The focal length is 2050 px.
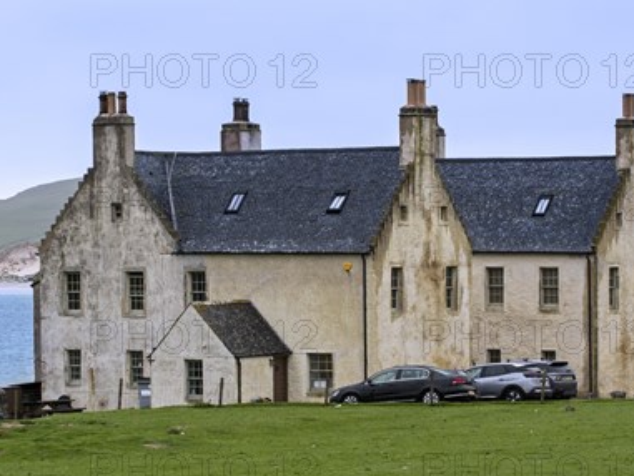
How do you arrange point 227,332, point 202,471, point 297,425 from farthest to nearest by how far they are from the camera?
1. point 227,332
2. point 297,425
3. point 202,471

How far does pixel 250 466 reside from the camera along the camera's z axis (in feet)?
154

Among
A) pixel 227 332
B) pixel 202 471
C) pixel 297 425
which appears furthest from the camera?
pixel 227 332

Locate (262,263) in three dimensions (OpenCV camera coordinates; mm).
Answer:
(-2059, 967, 76844)

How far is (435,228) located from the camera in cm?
7856

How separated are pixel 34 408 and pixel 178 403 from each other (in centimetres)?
750

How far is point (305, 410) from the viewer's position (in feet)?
203

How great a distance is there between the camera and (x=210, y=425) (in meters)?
55.9

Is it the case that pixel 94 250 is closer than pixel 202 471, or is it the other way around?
pixel 202 471

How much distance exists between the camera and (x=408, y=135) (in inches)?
3058

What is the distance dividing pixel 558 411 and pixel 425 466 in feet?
46.8

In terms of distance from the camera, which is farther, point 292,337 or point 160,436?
point 292,337

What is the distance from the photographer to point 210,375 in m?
71.7

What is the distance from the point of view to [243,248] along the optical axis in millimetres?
77200

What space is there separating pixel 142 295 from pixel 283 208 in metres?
6.36

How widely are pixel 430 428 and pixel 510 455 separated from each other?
7.08 m

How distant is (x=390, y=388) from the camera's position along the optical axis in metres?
67.3

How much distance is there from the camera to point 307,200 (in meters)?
78.4

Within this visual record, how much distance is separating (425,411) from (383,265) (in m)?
16.2

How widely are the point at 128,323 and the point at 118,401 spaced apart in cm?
320

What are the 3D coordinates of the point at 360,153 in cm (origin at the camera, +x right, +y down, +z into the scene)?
(168, -326, 7961)

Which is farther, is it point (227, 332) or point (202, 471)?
point (227, 332)

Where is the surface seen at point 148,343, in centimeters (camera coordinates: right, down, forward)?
(-637, 401, 7757)
